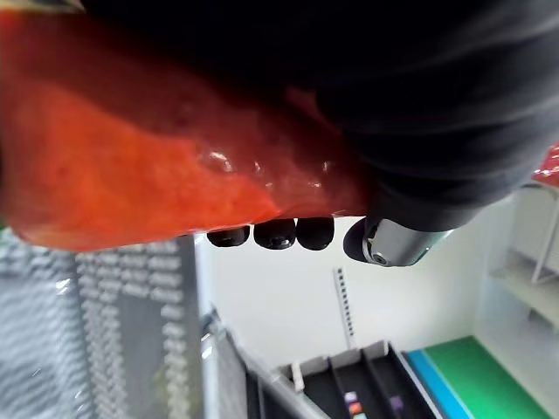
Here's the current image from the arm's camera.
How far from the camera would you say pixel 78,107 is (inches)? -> Roughly 2.4 inches
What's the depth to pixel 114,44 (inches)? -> Roughly 2.4 inches
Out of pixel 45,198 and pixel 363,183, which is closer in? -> Pixel 45,198
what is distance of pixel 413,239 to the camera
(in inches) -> Roughly 3.8 inches
